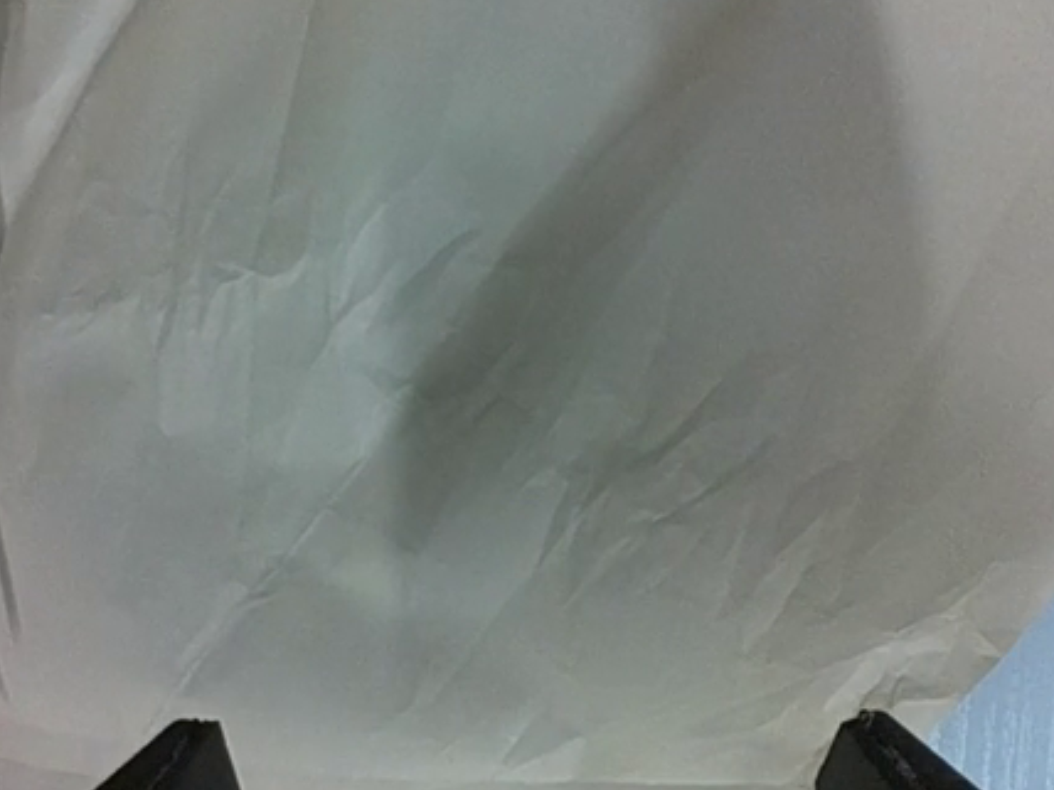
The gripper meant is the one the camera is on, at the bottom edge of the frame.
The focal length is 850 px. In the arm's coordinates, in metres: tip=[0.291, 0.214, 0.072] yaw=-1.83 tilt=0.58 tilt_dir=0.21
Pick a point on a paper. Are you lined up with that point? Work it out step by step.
Paper: at (557, 262)
Going straight down, the gripper lands at: (646, 610)
Gap right in the image ≈ -0.017 m
Gap up in the image ≈ 0.073 m
Image right, in the arm's axes = (cos(yaw), sin(yaw)) = (cos(-1.83), sin(-1.83)) = (-0.256, -0.967)
Image up, in the arm's axes = (-sin(yaw), cos(yaw)) = (0.967, -0.256)
Move = gap right · image right + gap up · image up = -0.017 · (-0.256, -0.967) + 0.073 · (0.967, -0.256) = (0.075, -0.002) m
Goal = tip + move = (0.291, 0.214) + (0.075, -0.002) = (0.366, 0.212) m
Length of the move = √(0.075² + (-0.002)²) = 0.075 m
Lined up (within 0.02 m)? 0.075 ≥ 0.02, so no
